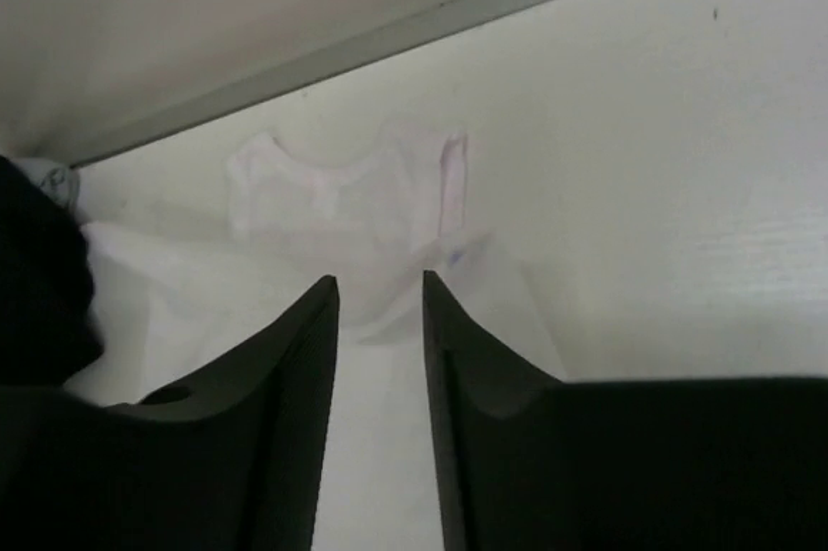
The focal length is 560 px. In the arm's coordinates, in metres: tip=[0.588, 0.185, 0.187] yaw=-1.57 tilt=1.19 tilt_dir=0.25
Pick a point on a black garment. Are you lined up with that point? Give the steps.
Black garment: pixel (16, 286)
Going straight down, the gripper lands at: (557, 316)
Gap right in the image ≈ -0.422 m
Gap up in the image ≈ 0.040 m
Image right, in the arm's axes = (cos(yaw), sin(yaw)) = (cos(-1.57), sin(-1.57)) = (0.001, -1.000)
Image up, in the arm's axes = (-sin(yaw), cos(yaw)) = (1.000, 0.001)
Move = gap right × image right + gap up × image up = -0.422 × (0.001, -1.000) + 0.040 × (1.000, 0.001) = (0.040, 0.422) m
New position = tip + move = (0.588, 0.185) + (0.040, 0.422) = (0.628, 0.607) m
Length of the move = √(0.040² + 0.422²) = 0.424 m
Lined up (within 0.02 m)? 0.424 ≥ 0.02, so no
